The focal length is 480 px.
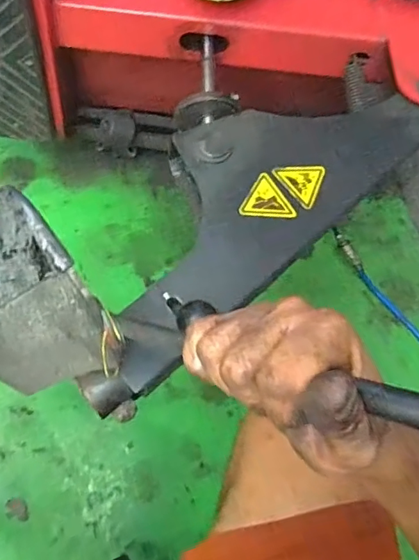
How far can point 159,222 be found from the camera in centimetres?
94.4

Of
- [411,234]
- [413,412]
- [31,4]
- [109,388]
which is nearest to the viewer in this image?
[413,412]

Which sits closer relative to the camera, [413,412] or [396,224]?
[413,412]

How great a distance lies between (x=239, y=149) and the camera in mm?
651

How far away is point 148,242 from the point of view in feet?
3.057

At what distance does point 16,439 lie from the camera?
2.590 ft

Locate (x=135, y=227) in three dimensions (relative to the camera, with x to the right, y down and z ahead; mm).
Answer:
(-150, -107, 942)

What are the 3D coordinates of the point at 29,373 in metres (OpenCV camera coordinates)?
(-0.174, 0.089, 0.461)

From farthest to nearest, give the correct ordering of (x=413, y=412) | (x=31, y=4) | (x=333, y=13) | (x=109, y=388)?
1. (x=333, y=13)
2. (x=31, y=4)
3. (x=109, y=388)
4. (x=413, y=412)

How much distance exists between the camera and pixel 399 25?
0.638 m

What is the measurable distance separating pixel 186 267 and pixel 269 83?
1.389 feet

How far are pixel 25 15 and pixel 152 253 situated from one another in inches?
19.50

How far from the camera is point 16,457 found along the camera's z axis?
30.84 inches

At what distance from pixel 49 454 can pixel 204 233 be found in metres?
0.448

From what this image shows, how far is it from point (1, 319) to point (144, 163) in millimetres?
586

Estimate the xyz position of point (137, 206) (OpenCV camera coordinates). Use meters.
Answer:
(-0.149, -0.152, 0.957)

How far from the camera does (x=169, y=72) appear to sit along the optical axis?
2.771ft

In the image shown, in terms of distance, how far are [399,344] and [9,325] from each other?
28.98 inches

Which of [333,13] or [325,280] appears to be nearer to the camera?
[333,13]

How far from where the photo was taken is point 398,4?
0.661m

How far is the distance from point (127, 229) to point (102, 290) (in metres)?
0.136

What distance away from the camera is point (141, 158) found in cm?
94.9

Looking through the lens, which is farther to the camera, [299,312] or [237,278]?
[237,278]
